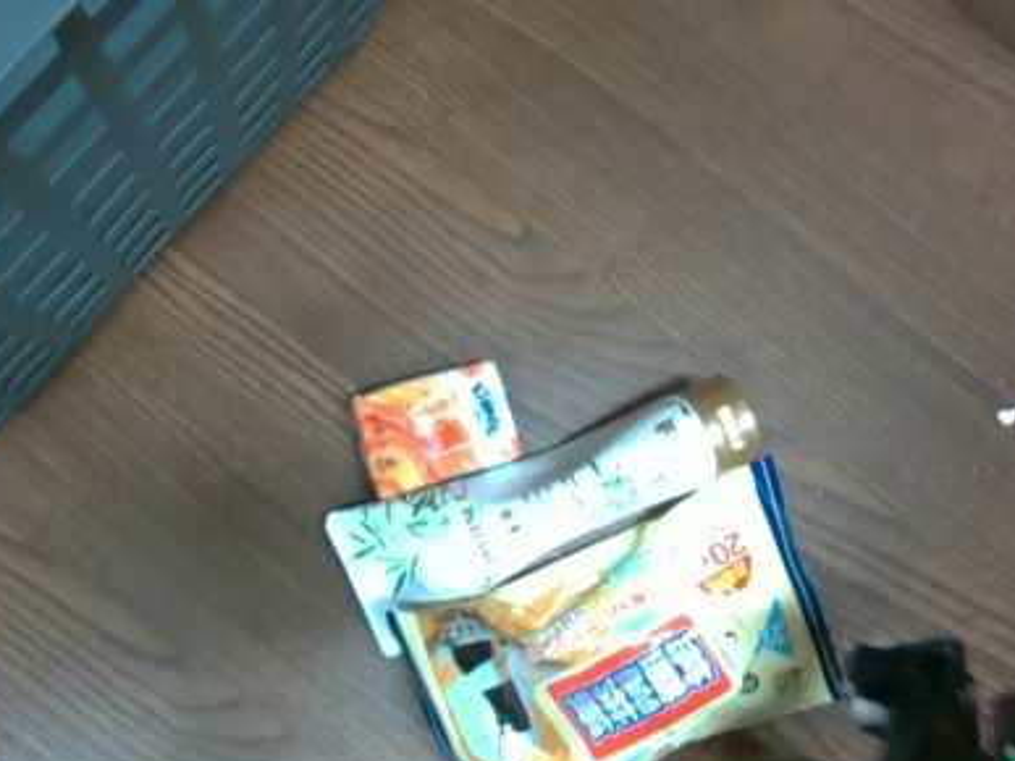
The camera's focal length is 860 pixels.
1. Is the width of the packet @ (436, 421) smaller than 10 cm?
Yes.
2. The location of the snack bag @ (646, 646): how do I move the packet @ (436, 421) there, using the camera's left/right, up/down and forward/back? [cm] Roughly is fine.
10 cm to the right / 11 cm down / 0 cm forward.
